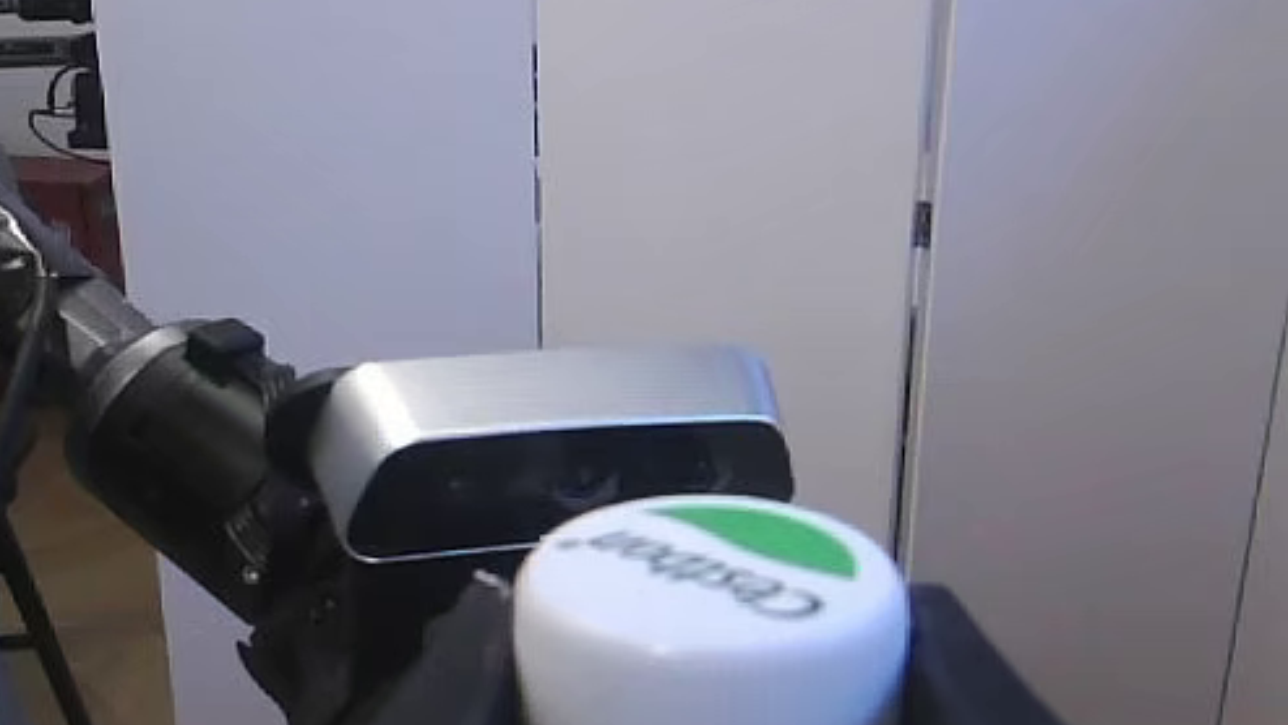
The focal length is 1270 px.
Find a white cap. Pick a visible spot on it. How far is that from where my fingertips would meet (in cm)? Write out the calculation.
Where the fingertips would meet: at (701, 612), depth ≈ 12.1 cm
White cap: at (710, 642), depth ≈ 9.4 cm
Ahead = object depth − fingertip depth = 9.4 − 12.1 = -2.7 cm
Right of the fingertips ≈ 0.1 cm
Down from the fingertips ≈ -0.3 cm
Distance = √(ahead² + right² + down²) = √((-2.7)² + 0.1² + (-0.3)²) = 2.7 cm
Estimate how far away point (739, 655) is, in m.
0.093
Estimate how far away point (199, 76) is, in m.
1.329
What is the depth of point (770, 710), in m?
0.093
